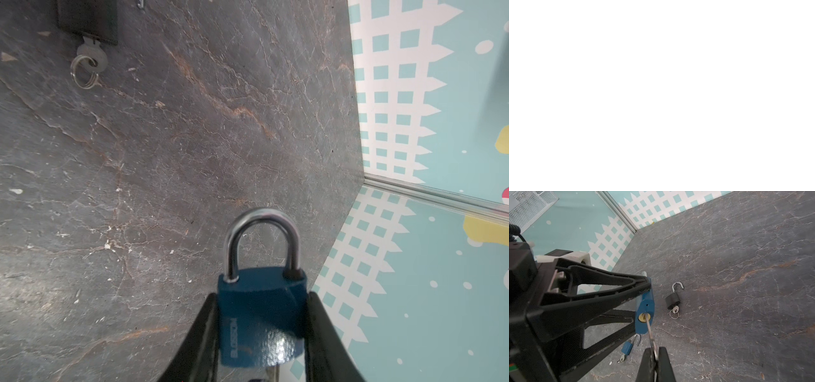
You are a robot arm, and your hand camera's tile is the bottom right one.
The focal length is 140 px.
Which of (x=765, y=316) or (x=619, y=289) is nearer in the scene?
(x=619, y=289)

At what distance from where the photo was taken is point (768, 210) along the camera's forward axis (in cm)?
31.3

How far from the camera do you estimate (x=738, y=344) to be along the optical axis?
0.218 metres

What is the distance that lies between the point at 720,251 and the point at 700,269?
0.192ft

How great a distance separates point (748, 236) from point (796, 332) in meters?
0.197

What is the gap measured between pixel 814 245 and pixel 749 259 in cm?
8.5

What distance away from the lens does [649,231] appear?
65.9cm

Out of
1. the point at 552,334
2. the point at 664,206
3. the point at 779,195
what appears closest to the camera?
the point at 552,334

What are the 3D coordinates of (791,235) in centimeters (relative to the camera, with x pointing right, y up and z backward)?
(23.0, 8.7, -25.6)

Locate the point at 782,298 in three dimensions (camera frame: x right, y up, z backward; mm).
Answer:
(177, -16, -215)

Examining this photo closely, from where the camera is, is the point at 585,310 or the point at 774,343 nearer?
the point at 585,310

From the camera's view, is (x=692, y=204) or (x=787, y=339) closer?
(x=787, y=339)

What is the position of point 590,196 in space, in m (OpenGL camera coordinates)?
(-0.364, 0.428, -0.670)

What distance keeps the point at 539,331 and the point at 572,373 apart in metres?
0.047

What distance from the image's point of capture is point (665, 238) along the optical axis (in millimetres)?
528

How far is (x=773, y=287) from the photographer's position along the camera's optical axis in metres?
0.229

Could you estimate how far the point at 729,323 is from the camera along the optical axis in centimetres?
24.1

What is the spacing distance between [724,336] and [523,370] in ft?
0.781

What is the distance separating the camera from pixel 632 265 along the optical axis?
57.6 cm

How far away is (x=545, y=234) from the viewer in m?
0.559

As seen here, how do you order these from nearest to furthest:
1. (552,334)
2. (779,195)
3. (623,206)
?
(552,334)
(779,195)
(623,206)

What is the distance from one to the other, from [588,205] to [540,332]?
0.782m

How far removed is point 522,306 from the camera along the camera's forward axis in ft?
0.231
